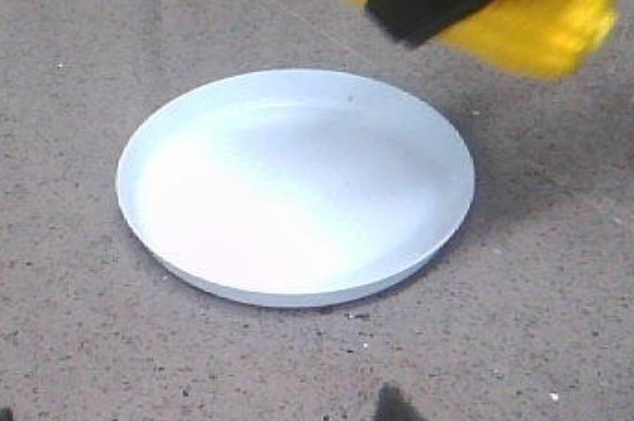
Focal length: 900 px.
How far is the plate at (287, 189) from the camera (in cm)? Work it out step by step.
Physical size ≈ 17.9 cm
Opposite edges: (117, 188), (472, 188)
Apparent size = 472 − 117 = 355 px
Distance = focal length × physical size / apparent size = 900 × 17.9 / 355 = 45.4 cm
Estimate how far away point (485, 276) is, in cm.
43.1
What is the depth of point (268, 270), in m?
0.438
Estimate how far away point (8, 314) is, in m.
0.437
